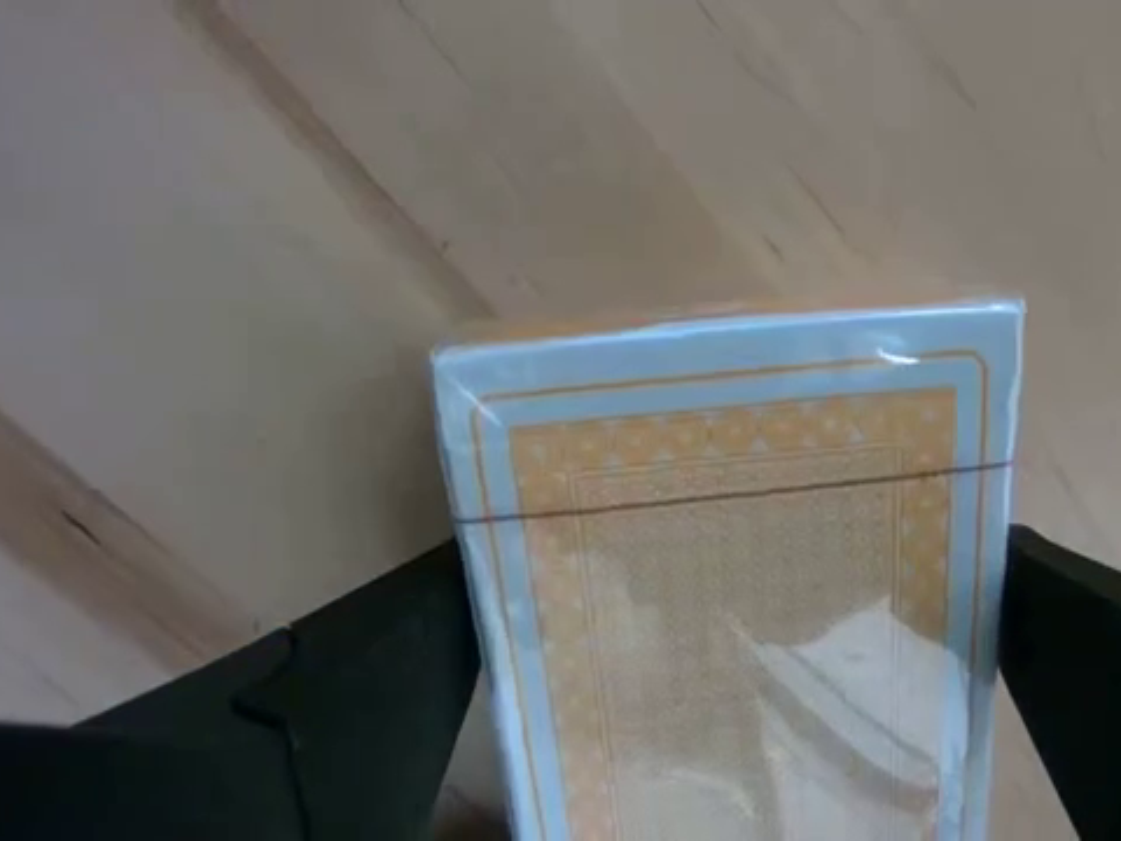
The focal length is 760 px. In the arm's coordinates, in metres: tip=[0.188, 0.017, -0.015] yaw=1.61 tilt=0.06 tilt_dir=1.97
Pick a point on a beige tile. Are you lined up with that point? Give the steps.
Beige tile: pixel (727, 526)
Going straight down, the gripper lands at: (735, 559)
Offset right in the image ~ -0.003 m
Offset up in the image ~ 0.015 m
Image right, in the arm's axes = (cos(yaw), sin(yaw)) = (cos(1.61), sin(1.61)) = (-0.039, 0.999)
Image up, in the arm's axes = (-sin(yaw), cos(yaw)) = (-0.999, -0.039)
Move = offset right * image right + offset up * image up = -0.003 * (-0.039, 0.999) + 0.015 * (-0.999, -0.039) = (-0.015, -0.004) m
New position = tip + move = (0.188, 0.017) + (-0.015, -0.004) = (0.173, 0.013) m
Length of the move = sqrt((-0.015)**2 + (-0.004)**2) = 0.016 m
Lined up (within 0.02 m)? 0.016 < 0.02, so yes
